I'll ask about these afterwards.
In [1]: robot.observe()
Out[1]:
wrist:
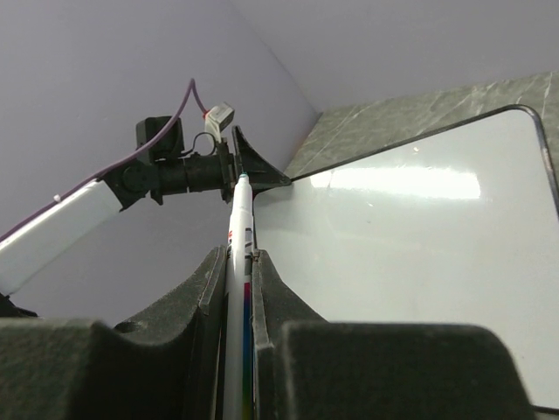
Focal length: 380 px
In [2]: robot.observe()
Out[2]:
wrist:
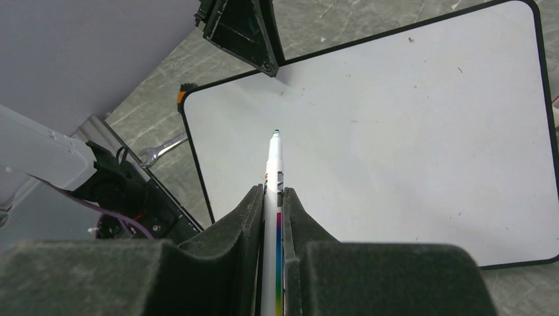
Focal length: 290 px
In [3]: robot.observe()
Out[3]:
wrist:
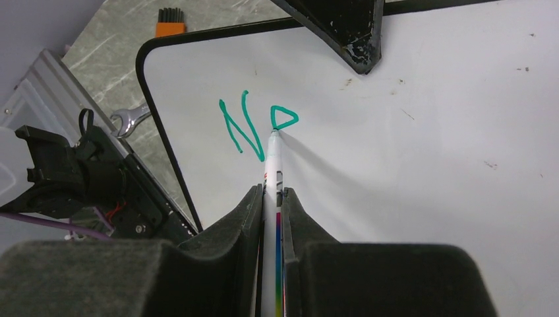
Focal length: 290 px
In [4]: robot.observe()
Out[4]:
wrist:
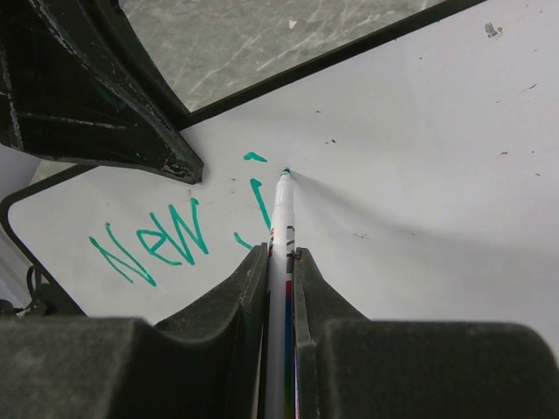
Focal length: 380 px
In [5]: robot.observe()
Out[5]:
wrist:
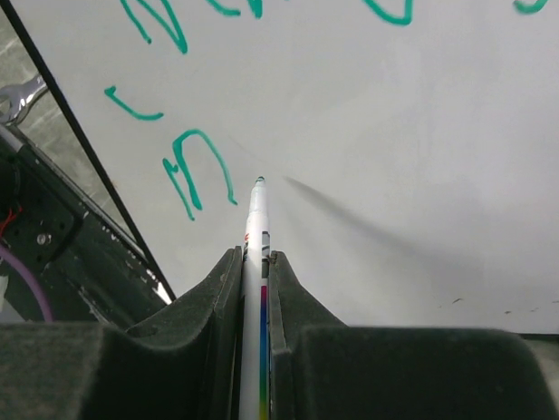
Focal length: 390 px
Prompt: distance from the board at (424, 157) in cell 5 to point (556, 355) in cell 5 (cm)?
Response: I'd say 19.0 centimeters.

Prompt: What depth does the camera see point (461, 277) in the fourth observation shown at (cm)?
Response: Around 19.3 centimeters.

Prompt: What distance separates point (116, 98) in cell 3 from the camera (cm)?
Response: It's 44.5 centimeters away.

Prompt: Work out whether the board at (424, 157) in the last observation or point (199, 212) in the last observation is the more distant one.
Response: Point (199, 212) in the last observation, by depth.

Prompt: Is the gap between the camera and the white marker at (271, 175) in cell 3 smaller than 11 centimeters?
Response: no

